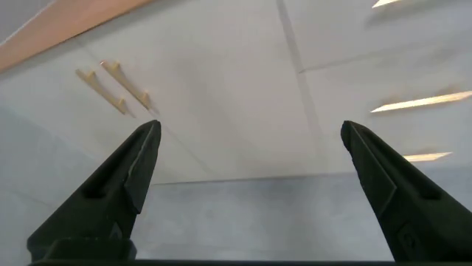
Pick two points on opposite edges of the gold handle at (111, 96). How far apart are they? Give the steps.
Real size ≈ 12.1 cm
Edge pixels: (86, 74), (125, 109)
Size in the image = sqrt((125 - 86)^2 + (109 - 74)^2) = 52 px
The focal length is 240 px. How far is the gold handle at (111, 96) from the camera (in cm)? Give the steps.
Depth = focal length * real size / size in the image = 240 * 12.1 / 52 = 55.8 cm
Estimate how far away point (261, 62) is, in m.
0.452
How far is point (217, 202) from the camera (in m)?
1.045
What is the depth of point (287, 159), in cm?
71.8
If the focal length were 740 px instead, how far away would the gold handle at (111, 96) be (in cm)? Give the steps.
Depth = focal length * real size / size in the image = 740 * 12.1 / 52 = 172.2 cm
